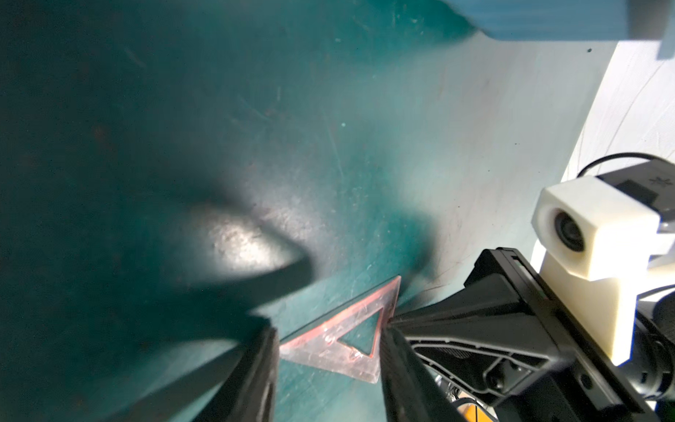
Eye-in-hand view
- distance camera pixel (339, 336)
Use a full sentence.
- As far as I can tell, pixel (339, 336) is 5.1 inches from the camera.
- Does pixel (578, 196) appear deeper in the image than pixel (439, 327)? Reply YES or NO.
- NO
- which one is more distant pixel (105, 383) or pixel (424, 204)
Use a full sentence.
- Seen from the camera, of pixel (105, 383) and pixel (424, 204) the further one is pixel (424, 204).
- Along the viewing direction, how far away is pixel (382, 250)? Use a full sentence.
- The range from the camera to pixel (382, 250) is 5.2 inches.
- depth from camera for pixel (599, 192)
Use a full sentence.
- The depth of pixel (599, 192) is 4.6 inches.
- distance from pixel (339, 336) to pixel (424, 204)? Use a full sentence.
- Pixel (339, 336) and pixel (424, 204) sit about 3.3 inches from each other.
